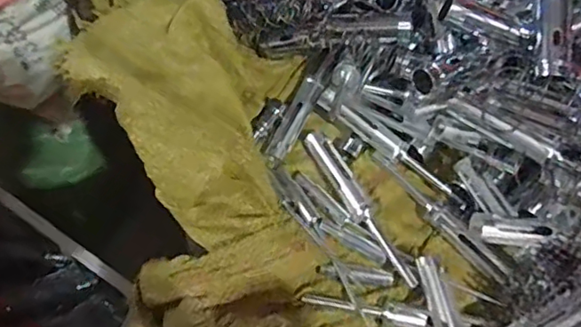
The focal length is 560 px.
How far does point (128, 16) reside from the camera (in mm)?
423

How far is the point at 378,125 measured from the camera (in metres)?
0.41

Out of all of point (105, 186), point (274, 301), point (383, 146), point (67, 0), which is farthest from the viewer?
point (105, 186)

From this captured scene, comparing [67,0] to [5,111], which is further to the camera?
[5,111]

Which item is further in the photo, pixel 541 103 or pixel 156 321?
pixel 156 321

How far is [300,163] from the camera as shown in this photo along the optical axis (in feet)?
1.41

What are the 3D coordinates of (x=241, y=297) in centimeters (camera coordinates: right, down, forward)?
(-3.3, 8.7, 37.3)

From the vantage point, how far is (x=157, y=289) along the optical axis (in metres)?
0.40

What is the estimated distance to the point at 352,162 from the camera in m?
0.42

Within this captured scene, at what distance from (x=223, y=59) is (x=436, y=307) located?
22.9 cm

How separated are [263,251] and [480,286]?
15.1 cm

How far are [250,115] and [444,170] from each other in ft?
0.51

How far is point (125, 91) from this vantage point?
1.208 ft

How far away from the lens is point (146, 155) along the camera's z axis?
37.6 centimetres

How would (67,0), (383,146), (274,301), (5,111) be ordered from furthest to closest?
(5,111) > (67,0) > (383,146) > (274,301)

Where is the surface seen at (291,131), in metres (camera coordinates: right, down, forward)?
(0.001, -0.025, 0.426)

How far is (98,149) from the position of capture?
86.0 centimetres

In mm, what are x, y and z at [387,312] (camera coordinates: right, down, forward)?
(63, 96, 377)

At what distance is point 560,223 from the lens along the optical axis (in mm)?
364

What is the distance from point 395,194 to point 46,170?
23.93 inches

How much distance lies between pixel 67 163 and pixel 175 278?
1.749 feet

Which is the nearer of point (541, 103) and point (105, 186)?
point (541, 103)

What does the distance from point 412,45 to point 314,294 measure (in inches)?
8.05
